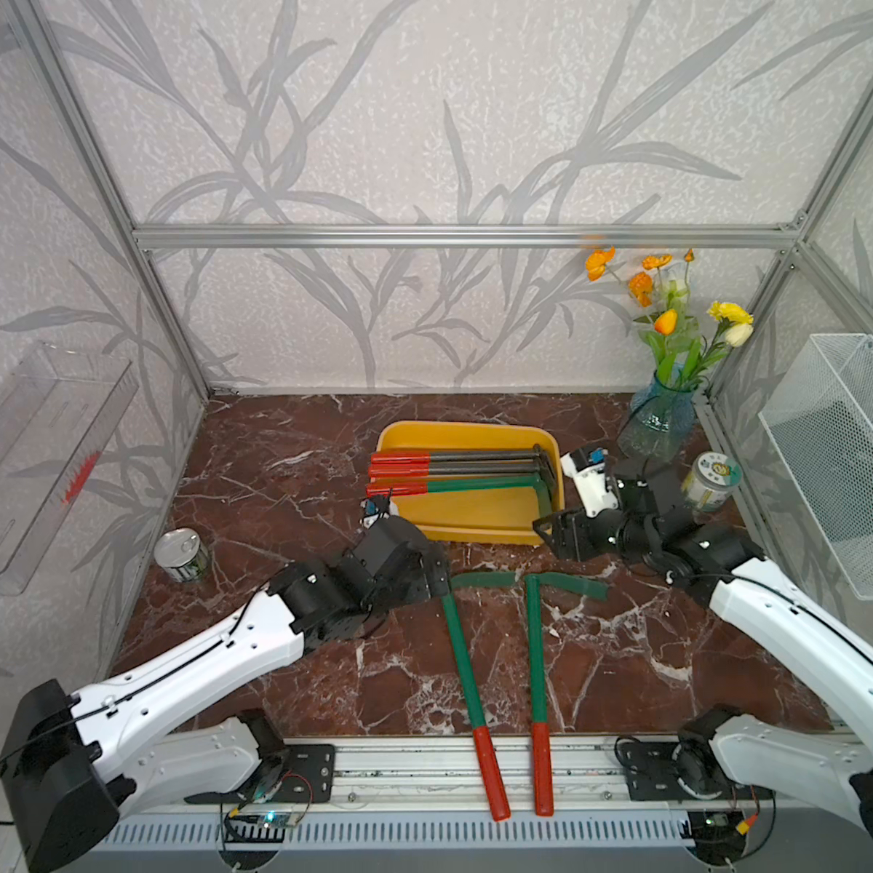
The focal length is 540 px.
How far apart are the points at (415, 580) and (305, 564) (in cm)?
17.5
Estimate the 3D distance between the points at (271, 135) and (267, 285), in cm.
28.9
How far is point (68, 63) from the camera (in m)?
0.77
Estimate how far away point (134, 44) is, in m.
0.76
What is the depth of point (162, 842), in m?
0.71
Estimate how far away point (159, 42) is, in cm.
75.6
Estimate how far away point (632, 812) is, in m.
0.72
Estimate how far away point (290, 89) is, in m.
0.81
